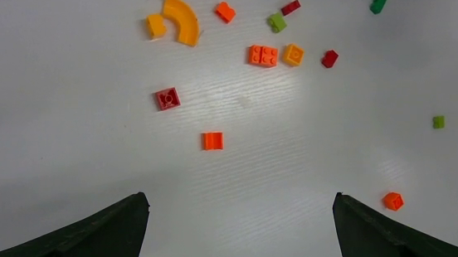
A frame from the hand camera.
(1) How far forward until the jaws are level with the curved yellow-orange brick near (177, 11) in mm? Use a full sentence.
Solution: The approach depth from the fingertips to the curved yellow-orange brick near (177, 11) is about 189 mm.
(2) The orange two-stud brick near (212, 139) right of the gripper? (Y/N)
Solution: N
(3) Forward gap along the tool axis between gripper tips and the orange two-stud brick near (212, 139) in mm? Use a full sentence.
Solution: The along-axis distance from the fingertips to the orange two-stud brick near (212, 139) works out to 124 mm.
(4) distance left right from fingers to the curved yellow-orange brick near (177, 11) in mm? Use a full sentence.
Solution: The lateral move that lines the hand up with the curved yellow-orange brick near (177, 11) is 55 mm to the left.
